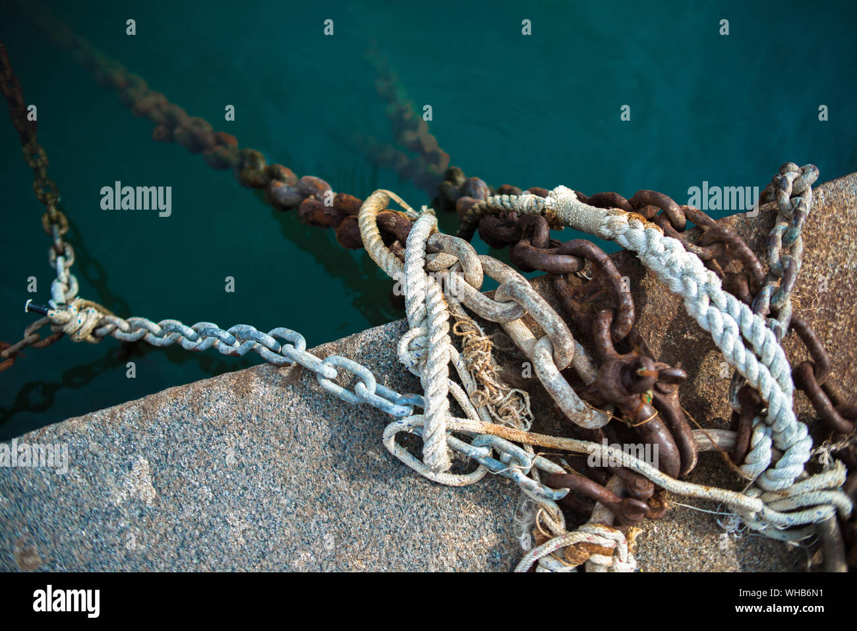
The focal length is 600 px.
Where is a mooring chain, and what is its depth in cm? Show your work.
Pixel: (233, 346)
Edges: (28, 305), (422, 397)
Size in pixels = √((422 − 28)² + (397 − 305)²) = 405 px
Real size ≈ 64.2 cm
Depth = focal length × real size / size in pixels = 600 × 64.2 / 405 = 95.1 cm
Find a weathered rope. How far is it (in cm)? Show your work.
Pixel: (696, 304)
Edges: (560, 186), (811, 440)
Size in pixels = √((811 − 560)² + (440 − 186)²) = 357 px
Real size ≈ 48.6 cm
Depth = focal length × real size / size in pixels = 600 × 48.6 / 357 = 81.7 cm
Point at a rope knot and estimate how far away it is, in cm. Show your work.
Pixel: (80, 320)
Edges: (48, 316), (111, 314)
Size in pixels = √((111 − 48)² + (316 − 314)²) = 63 px
Real size ≈ 12.6 cm
Depth = focal length × real size / size in pixels = 600 × 12.6 / 63 = 120.0 cm
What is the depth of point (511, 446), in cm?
83.2
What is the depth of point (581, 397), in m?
0.820
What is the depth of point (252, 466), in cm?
89.9
